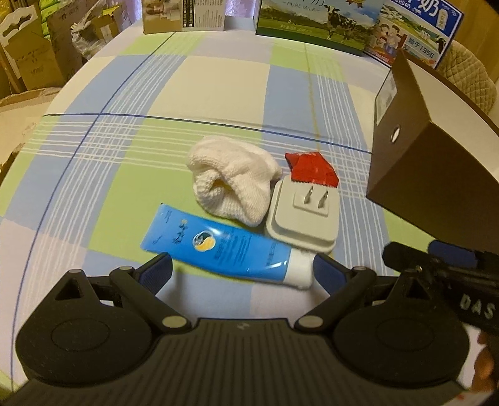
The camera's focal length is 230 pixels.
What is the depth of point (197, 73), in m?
0.315
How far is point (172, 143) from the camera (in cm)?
24.1
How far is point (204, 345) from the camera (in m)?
0.051
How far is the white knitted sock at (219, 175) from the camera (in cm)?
18.3
